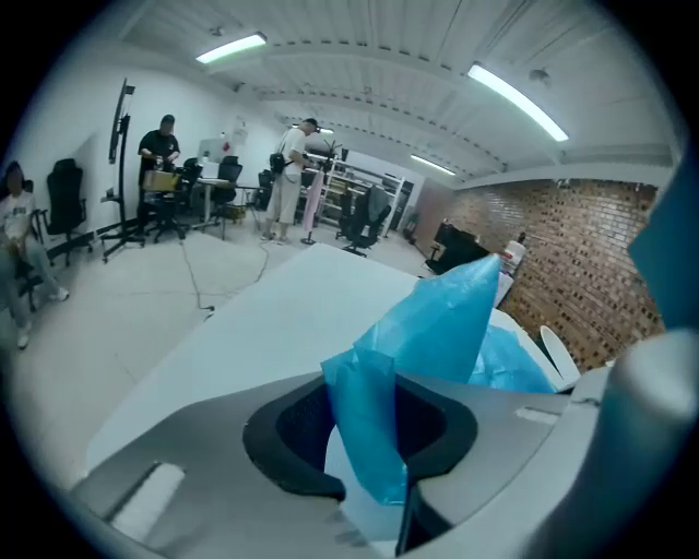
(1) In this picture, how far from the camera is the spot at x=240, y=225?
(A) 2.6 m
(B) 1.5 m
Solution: A
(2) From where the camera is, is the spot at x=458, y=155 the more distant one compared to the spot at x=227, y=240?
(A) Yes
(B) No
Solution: A
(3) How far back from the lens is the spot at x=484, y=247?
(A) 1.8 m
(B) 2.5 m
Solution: B
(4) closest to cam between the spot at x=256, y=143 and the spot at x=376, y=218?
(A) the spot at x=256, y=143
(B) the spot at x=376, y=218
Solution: B
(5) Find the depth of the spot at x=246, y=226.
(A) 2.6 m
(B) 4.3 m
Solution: A
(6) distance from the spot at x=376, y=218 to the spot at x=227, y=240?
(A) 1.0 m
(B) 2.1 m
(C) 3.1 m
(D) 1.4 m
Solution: B
